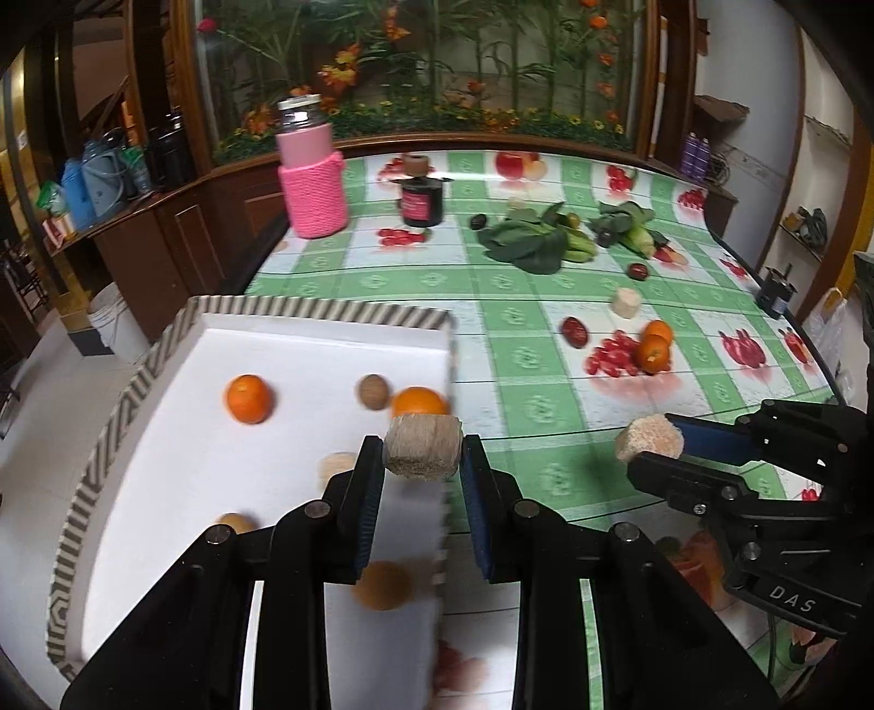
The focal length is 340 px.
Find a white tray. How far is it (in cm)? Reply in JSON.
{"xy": [183, 464], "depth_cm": 17.5}
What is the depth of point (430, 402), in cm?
18.5
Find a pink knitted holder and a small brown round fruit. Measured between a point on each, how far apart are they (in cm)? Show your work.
Pink knitted holder: pixel (314, 188), depth ≈ 34.7 cm
Small brown round fruit: pixel (375, 392), depth ≈ 20.4 cm
Difference across the image ≈ 24.1 cm
Depth difference = 34.7 − 20.4 = 14.3 cm
Total distance = √(difference across the image² + depth difference²) = √(24.1² + 14.3²) = 28.0 cm
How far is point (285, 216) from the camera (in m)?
0.455
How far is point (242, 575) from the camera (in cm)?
6.0
